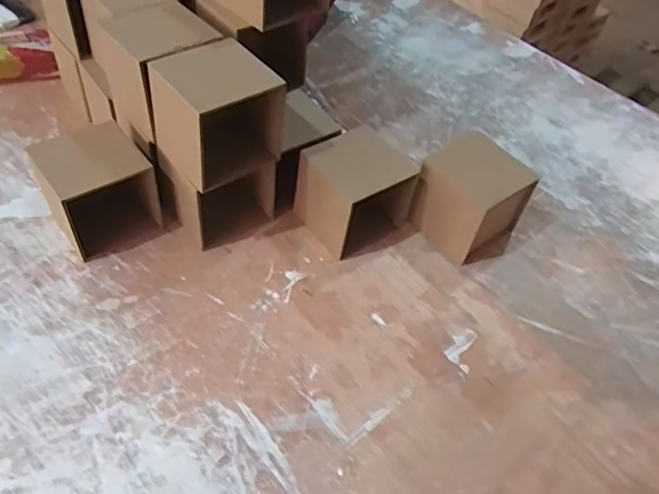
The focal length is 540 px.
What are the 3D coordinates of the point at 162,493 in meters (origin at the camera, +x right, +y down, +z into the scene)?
(-0.159, 0.236, 0.516)

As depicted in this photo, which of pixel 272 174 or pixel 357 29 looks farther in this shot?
pixel 357 29

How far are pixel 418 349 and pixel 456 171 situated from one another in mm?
224

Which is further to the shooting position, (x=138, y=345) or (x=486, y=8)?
(x=486, y=8)

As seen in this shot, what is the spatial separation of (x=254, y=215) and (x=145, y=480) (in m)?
0.351

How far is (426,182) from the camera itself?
721 mm

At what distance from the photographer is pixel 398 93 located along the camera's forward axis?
0.994 meters

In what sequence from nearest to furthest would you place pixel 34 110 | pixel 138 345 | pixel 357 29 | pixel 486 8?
pixel 138 345 → pixel 34 110 → pixel 357 29 → pixel 486 8

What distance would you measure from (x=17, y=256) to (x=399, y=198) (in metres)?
0.487

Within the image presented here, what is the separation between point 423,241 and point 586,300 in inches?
8.73

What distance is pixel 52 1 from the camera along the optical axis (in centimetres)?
76.9

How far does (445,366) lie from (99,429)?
0.380m

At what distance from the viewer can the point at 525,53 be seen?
3.652ft

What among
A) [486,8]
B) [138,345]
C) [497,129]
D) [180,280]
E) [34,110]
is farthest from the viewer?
[486,8]

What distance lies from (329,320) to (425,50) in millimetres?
667

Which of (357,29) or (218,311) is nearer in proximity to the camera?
(218,311)

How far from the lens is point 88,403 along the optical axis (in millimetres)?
555

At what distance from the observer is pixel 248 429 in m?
0.564

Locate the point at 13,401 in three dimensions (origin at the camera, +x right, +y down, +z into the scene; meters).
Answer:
(-0.324, 0.158, 0.548)

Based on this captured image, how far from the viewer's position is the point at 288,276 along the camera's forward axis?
694 mm

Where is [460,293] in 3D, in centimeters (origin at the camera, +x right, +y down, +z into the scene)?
(17.1, 6.1, 71.5)

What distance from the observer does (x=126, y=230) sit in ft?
2.220

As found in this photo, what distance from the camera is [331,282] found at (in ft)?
2.275
